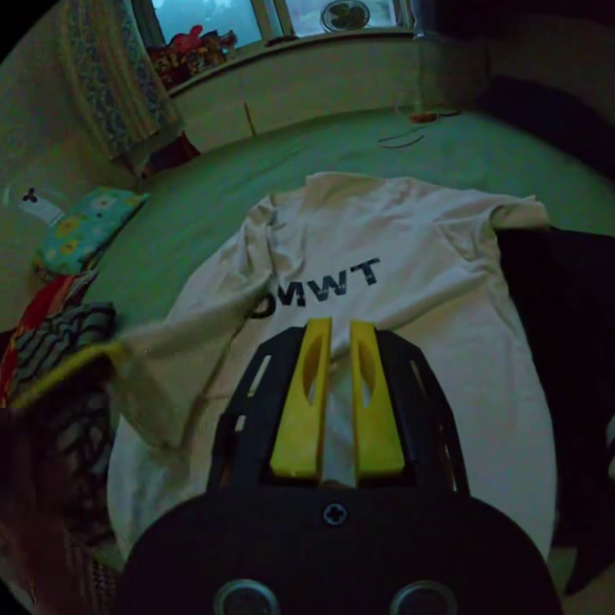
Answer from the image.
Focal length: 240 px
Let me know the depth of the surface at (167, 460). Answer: Approximately 27.0 centimetres.
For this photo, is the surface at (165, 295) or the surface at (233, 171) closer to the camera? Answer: The surface at (165, 295) is closer.
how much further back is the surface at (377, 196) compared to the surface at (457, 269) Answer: 19.7 centimetres.
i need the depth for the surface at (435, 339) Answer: About 24.4 centimetres from the camera.
